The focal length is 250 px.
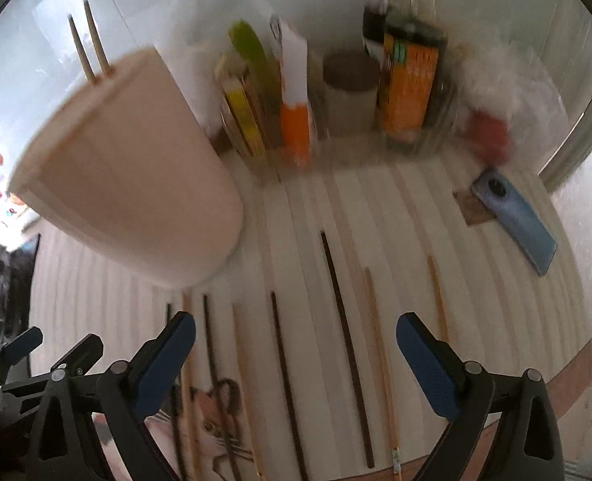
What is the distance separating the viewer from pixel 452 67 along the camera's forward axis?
172 mm

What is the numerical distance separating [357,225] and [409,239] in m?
0.053

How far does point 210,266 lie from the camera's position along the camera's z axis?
0.223 meters

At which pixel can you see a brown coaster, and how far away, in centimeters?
(469, 207), 22.7 centimeters

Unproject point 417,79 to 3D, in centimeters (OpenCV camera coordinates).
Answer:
(11.7, -15.8, 18.4)

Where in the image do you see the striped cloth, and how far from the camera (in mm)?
[399,211], 236 mm

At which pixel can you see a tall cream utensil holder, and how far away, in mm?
[135, 179], 115 mm

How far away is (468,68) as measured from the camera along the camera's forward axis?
16.2 centimetres

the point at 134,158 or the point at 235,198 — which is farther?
the point at 235,198

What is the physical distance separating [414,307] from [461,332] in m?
0.054

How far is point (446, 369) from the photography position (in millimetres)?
63

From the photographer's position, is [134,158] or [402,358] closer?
[134,158]

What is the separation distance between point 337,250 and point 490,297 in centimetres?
16.6

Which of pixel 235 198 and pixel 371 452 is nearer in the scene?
pixel 371 452

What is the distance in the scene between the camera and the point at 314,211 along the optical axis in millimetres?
248

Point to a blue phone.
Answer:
(516, 220)

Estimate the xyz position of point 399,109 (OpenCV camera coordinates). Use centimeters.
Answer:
(10.7, -13.7, 21.8)

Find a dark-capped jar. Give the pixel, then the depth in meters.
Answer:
(350, 90), 0.183 meters

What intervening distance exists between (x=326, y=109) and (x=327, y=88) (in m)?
0.021

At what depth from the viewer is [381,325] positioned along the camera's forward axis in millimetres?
195

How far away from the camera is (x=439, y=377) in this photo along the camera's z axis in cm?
6.5

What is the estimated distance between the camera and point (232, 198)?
229 millimetres

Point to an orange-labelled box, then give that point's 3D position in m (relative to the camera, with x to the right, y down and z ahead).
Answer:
[409,86], at (0.111, -0.153, 0.194)
